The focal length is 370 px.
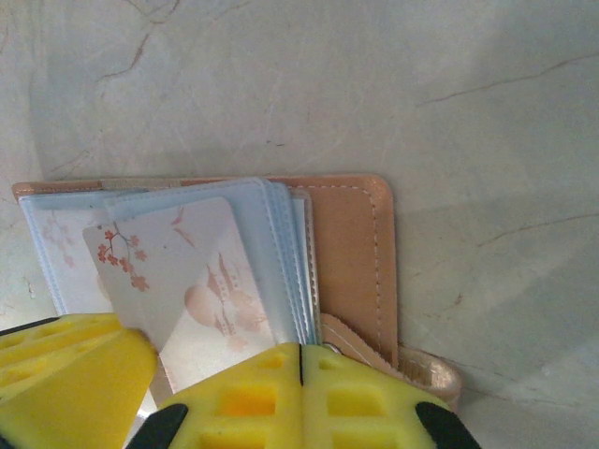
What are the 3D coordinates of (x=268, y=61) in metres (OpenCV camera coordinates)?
(-0.006, -0.037, 0.083)

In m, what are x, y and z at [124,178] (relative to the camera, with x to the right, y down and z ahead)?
(-0.057, -0.016, 0.123)

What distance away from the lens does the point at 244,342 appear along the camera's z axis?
98mm

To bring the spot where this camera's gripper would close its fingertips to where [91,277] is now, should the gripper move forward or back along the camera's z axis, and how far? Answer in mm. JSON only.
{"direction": "forward", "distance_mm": 36}

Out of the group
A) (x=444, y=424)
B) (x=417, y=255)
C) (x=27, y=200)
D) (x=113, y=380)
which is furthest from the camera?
(x=27, y=200)

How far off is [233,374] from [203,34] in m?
0.080

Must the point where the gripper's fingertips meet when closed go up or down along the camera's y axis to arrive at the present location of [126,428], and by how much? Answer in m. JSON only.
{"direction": "down", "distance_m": 0.022}

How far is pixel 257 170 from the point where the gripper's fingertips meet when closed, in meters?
0.050

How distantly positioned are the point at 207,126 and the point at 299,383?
0.222ft

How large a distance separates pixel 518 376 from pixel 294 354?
47mm

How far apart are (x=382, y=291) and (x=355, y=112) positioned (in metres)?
0.040

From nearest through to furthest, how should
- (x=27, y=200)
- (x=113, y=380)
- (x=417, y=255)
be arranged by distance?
(x=417, y=255) → (x=113, y=380) → (x=27, y=200)

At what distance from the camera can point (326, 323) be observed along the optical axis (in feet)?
0.294

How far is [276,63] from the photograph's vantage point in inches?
3.23

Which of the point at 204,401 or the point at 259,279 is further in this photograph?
the point at 259,279

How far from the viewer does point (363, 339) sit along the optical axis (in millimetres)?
88

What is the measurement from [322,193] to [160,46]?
0.199 ft

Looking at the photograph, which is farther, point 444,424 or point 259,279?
point 259,279

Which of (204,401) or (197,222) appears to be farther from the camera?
(197,222)

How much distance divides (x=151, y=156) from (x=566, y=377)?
0.117 metres

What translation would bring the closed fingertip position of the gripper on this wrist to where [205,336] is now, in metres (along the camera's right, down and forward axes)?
(-0.027, -0.004, 0.011)

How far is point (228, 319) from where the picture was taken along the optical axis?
0.320ft

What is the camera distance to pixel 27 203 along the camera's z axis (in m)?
0.137

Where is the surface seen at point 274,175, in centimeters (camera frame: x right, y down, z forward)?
(-0.5, -1.3, 9.1)

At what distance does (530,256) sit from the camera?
67mm

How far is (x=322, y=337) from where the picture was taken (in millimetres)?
90

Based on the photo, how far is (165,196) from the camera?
9.6 cm
